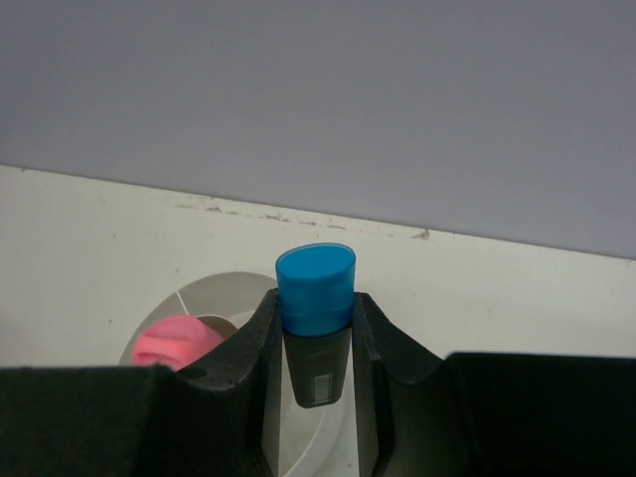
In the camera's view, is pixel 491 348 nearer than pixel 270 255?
Yes

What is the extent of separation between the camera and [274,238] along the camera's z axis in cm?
40.6

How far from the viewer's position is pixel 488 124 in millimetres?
261

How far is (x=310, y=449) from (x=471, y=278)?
20.5 centimetres

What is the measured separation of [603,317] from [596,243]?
61 millimetres

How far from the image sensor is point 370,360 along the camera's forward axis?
3.24 inches

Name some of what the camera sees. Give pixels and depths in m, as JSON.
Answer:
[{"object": "blue marker", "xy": [316, 273], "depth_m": 0.125}]

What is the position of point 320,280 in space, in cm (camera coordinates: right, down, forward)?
(-0.1, 1.2, 12.4)

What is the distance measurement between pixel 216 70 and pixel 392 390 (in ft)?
0.960

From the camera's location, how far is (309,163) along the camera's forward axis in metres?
0.351

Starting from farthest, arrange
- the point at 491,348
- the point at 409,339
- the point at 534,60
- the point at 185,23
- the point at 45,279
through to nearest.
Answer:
the point at 45,279
the point at 491,348
the point at 185,23
the point at 534,60
the point at 409,339

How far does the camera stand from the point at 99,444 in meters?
0.030

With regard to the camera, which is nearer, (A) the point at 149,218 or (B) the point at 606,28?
(B) the point at 606,28

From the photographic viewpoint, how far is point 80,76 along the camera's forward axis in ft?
1.132

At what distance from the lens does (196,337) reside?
0.196m

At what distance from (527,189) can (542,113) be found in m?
0.072

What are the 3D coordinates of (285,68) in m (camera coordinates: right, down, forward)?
(-0.026, -0.121, 0.272)

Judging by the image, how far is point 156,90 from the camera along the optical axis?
0.331m
